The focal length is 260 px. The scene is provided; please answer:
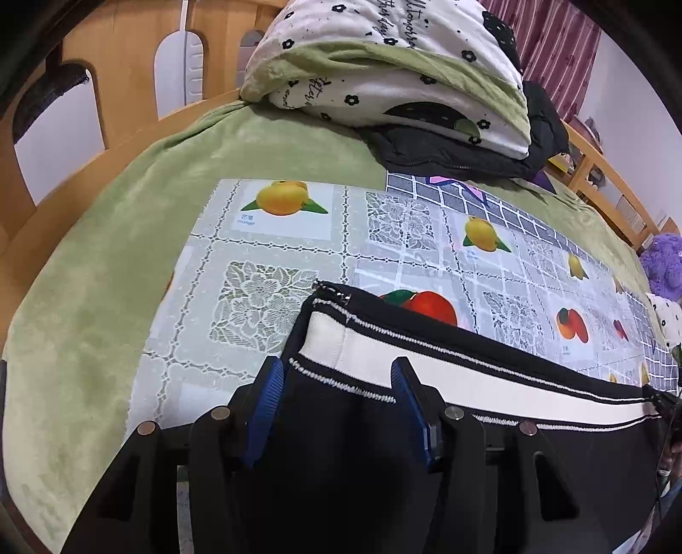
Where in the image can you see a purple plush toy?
(665, 264)

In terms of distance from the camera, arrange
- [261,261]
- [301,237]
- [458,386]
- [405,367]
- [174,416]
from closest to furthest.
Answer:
[405,367] < [174,416] < [458,386] < [261,261] < [301,237]

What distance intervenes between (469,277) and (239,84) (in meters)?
0.623

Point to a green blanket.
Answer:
(107, 277)

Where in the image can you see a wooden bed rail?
[119,85]

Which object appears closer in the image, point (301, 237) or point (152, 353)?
point (152, 353)

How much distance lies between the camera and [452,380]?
0.159 metres

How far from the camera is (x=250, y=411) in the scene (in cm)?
7.5

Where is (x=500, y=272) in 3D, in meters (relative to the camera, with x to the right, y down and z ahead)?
(0.193, -0.028, 0.266)

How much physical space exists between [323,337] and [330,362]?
0.58 inches

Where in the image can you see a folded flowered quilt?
(405, 73)

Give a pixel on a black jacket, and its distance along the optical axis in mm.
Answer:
[448, 154], 385 mm

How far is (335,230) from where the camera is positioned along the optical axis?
251mm

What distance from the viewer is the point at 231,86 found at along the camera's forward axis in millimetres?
417

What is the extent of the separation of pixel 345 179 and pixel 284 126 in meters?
0.218

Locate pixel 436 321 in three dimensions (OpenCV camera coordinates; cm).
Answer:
(7.1, 1.7, 17.7)

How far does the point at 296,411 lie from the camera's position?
128 mm

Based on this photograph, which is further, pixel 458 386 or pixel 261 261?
pixel 261 261

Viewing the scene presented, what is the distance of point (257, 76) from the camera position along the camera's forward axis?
1.272 feet

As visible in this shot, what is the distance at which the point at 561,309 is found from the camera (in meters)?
0.255

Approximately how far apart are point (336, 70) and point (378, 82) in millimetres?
78

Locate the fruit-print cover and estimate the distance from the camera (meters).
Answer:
(273, 239), 0.231 meters

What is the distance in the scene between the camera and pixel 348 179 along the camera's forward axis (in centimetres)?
32.8
